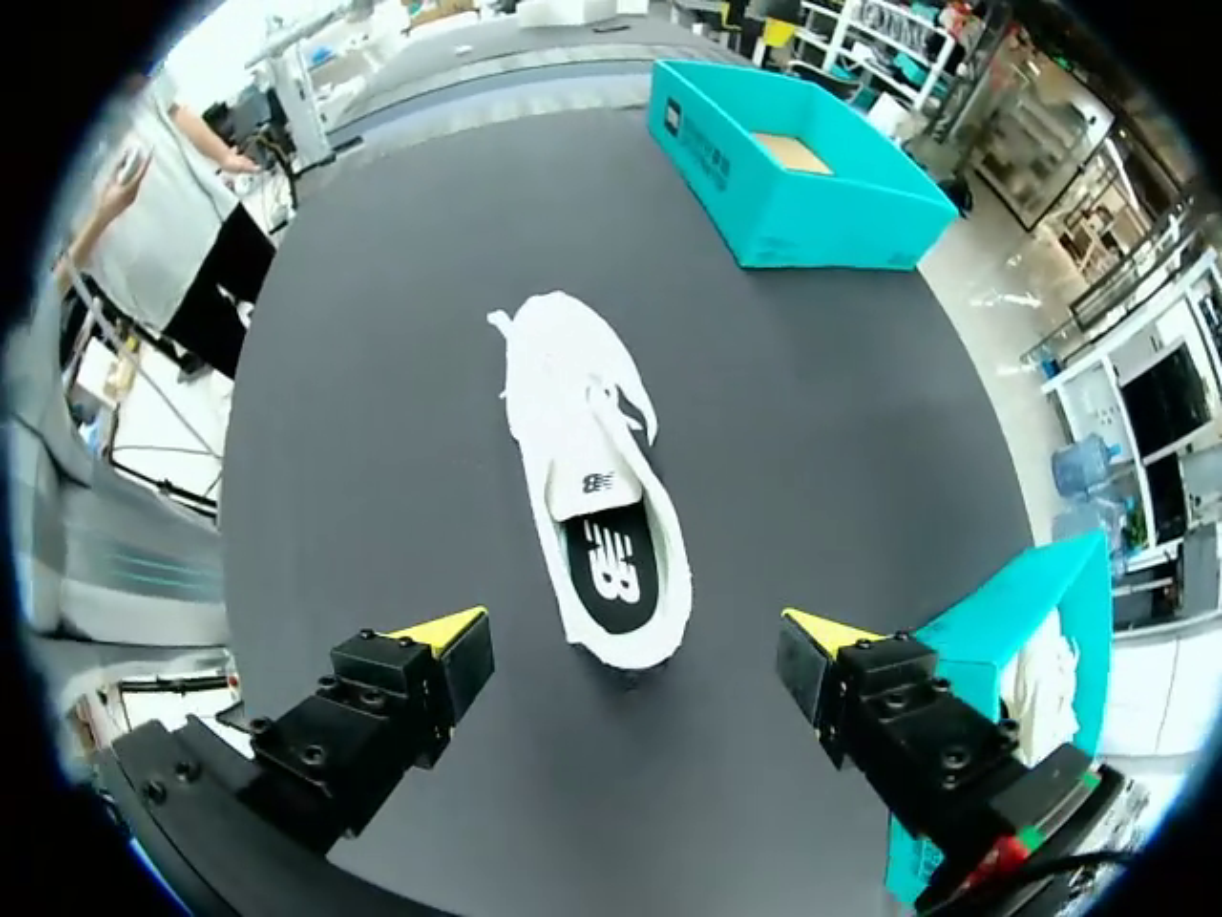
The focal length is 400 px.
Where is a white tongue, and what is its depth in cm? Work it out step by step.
Pixel: (592, 478)
Edge pixels: (576, 417), (598, 510)
Size in pixels = √((598 − 576)² + (510 − 417)²) = 96 px
True size ≈ 5.9 cm
Depth = focal length × true size ÷ size in pixels = 400 × 5.9 ÷ 96 = 24.6 cm
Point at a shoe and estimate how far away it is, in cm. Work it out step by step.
Pixel: (579, 409)
Edge pixels: (530, 498), (650, 467)
Size in pixels = √((650 − 530)² + (498 − 467)²) = 124 px
True size ≈ 7.3 cm
Depth = focal length × true size ÷ size in pixels = 400 × 7.3 ÷ 124 = 23.5 cm
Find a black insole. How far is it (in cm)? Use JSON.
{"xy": [613, 562], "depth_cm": 26.3}
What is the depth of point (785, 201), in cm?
29.7
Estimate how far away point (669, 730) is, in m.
0.266
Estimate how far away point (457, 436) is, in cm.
31.9
